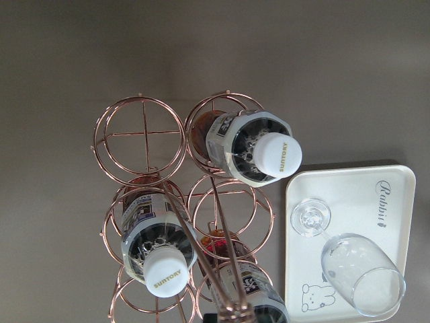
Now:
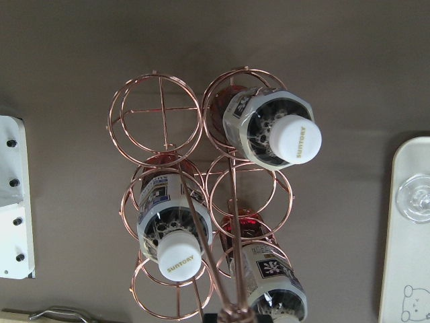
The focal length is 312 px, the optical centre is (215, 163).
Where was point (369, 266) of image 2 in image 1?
[274, 272]
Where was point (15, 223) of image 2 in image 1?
out of view
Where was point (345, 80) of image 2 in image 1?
hidden
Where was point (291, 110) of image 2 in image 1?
moved
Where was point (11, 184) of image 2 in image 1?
out of view
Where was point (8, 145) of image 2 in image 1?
out of view
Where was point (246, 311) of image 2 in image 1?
on the gripper
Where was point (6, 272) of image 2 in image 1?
out of view
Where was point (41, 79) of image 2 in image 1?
out of view
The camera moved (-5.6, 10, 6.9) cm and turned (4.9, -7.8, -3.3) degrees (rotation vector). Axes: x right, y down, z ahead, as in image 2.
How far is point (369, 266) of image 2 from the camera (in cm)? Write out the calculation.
In image 1: (274, 272)
Lens distortion: small
Without the rotation = (274, 272) rotated by (-4.9, 7.8, 3.3) degrees = (315, 312)
Shift in x = 315 - 369 = -54 px
Pixels from centre = 315 - 215 = 100 px
Depth = (focal length * move right - pixels from centre * move ahead) / shift = (312 * (-5.6) - 100 * 6.9) / (-54) = (-1747.2 - 690) / (-54) = -2437.2 / (-54) = 45.1 cm
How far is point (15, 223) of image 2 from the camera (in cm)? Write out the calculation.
In image 1: out of view, so can't triangulate
Estimated depth ~ 47.5 cm
